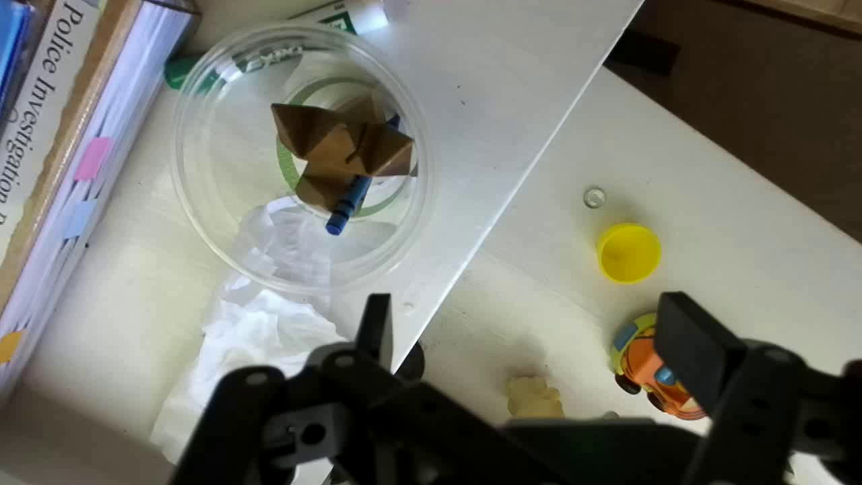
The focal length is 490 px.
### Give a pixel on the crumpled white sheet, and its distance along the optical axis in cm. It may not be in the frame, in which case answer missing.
258,337, 31.2 cm

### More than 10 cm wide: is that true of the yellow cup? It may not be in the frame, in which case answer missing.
No

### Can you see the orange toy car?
Yes

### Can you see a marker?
Yes

